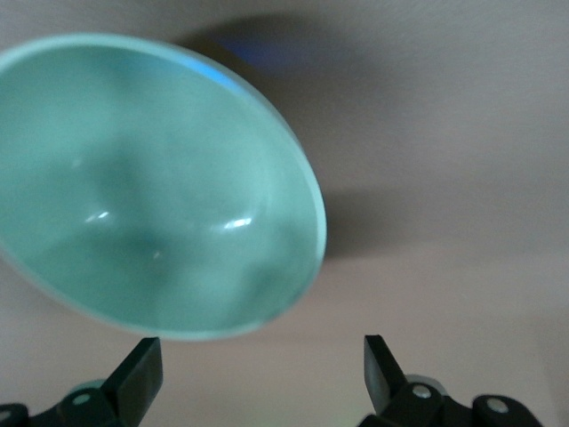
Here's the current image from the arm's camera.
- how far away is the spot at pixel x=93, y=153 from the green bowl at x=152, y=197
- 3.5 centimeters.
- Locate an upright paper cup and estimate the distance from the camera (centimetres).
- I don't see any upright paper cup in this image.
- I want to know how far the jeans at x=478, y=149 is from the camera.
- This photo doesn't show any jeans.
